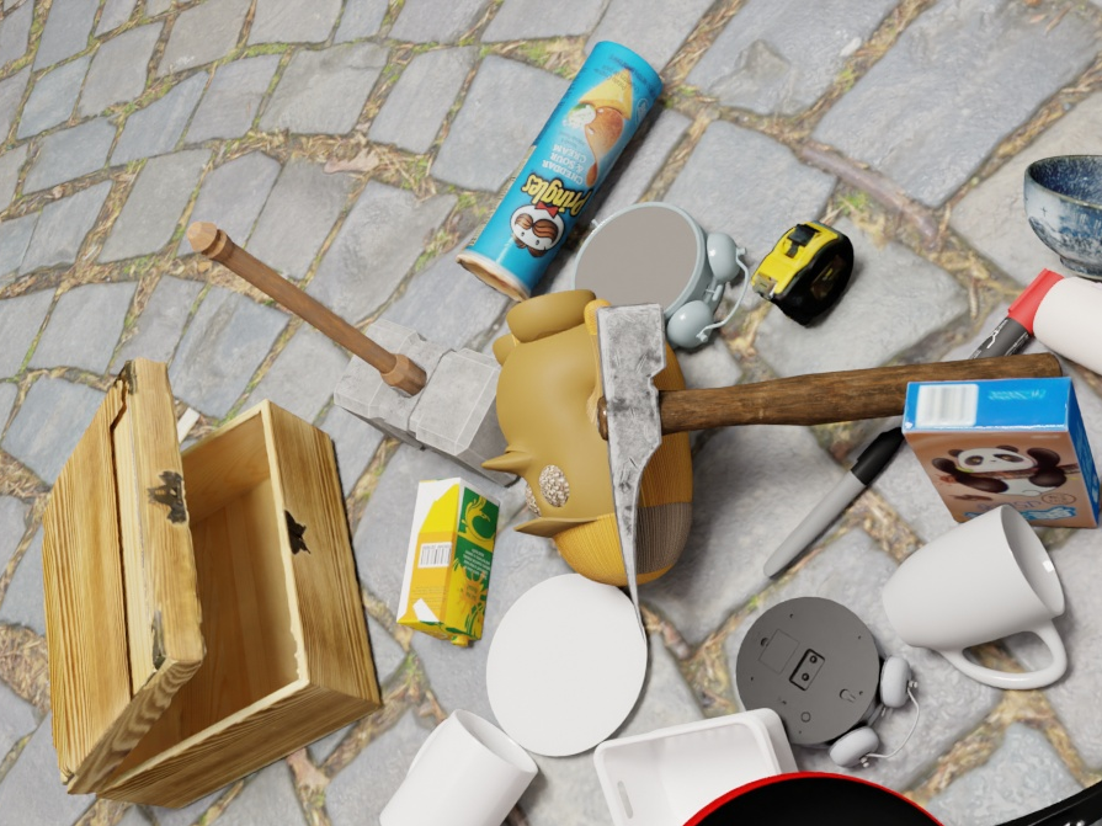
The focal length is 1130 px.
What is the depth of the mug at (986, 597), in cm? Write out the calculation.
Edge pixels: (881, 597), (1064, 597)
Actual span across the line of sight ≈ 11.2 cm
Span in the image = 1064 - 881 = 183 px
Depth = focal length × actual span / span in the image = 1130 × 11.2 / 183 = 69.2 cm
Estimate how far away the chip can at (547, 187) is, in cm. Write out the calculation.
Edge pixels: (638, 53), (488, 284)
Actual span across the line of sight ≈ 23.9 cm
Span in the image = √((638 - 488)² + (284 - 53)²) = 275 px
Depth = focal length × actual span / span in the image = 1130 × 23.9 / 275 = 98.2 cm
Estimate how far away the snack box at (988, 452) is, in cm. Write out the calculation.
Edge pixels: (904, 438), (1088, 438)
Actual span across the line of sight ≈ 10.8 cm
Span in the image = 1088 - 904 = 184 px
Depth = focal length × actual span / span in the image = 1130 × 10.8 / 184 = 66.3 cm
